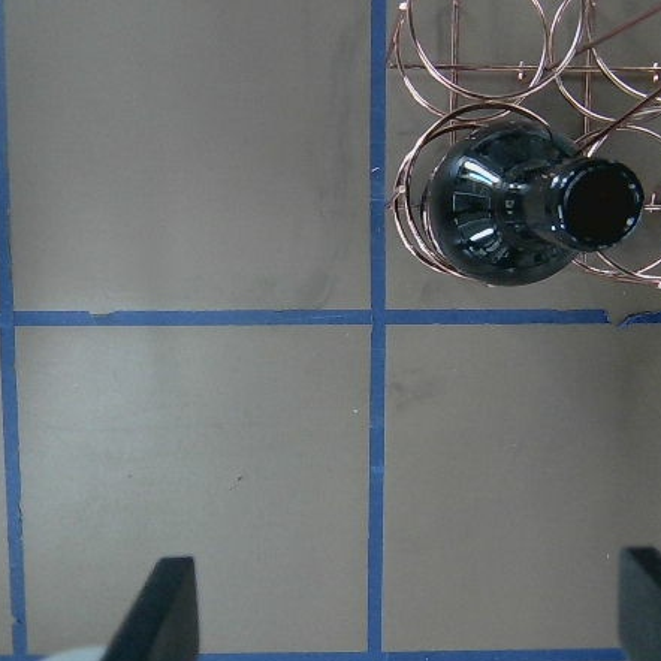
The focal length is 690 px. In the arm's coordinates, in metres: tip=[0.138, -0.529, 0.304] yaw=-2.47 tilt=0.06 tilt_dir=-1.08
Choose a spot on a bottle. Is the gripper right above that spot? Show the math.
Bottle: pixel (516, 202)
Where the gripper would land: (366, 382)
Error right in the picture ≈ 0.051 m
Error up in the picture ≈ 0.095 m
Picture right, in the arm's axes = (cos(yaw), sin(yaw)) = (cos(-2.47), sin(-2.47)) = (-0.783, -0.622)
Picture up, in the arm's axes = (-sin(yaw), cos(yaw)) = (0.622, -0.783)
Move = error right * picture right + error up * picture up = 0.051 * (-0.783, -0.622) + 0.095 * (0.622, -0.783) = (0.019, -0.106) m
New position = tip + move = (0.138, -0.529) + (0.019, -0.106) = (0.157, -0.635) m
Distance to move = sqrt(0.019^2 + (-0.106)^2) = 0.108 m
Lined up (within 0.02 m)? 0.108 >= 0.02, so no
